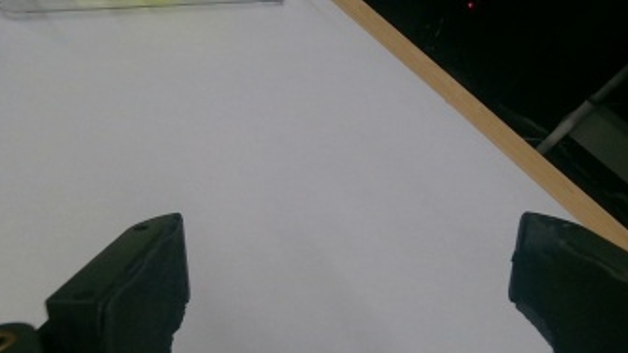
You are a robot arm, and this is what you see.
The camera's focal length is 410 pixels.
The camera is 8in above the table.
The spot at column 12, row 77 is 0in above the table.
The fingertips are 4in off the table.
